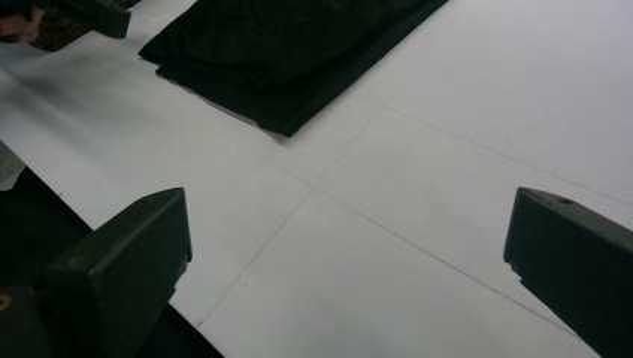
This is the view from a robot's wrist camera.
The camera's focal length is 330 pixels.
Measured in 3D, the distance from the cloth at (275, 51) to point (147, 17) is 0.205 meters.
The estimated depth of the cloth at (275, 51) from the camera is 0.280 meters.
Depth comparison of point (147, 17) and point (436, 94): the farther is point (147, 17).
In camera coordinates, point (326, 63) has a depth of 0.272 meters.
